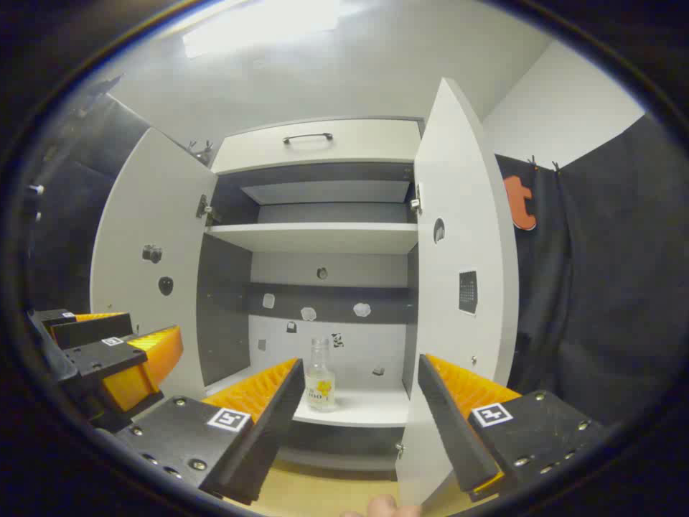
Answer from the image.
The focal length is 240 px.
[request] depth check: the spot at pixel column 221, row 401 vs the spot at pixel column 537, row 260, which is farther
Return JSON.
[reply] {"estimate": "spot at pixel column 537, row 260"}
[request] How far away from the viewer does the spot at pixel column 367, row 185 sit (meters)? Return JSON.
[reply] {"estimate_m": 0.559}
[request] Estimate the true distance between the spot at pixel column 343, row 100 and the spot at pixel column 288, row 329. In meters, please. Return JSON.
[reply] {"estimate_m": 1.738}
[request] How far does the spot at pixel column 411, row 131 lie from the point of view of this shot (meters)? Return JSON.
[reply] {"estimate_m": 0.446}
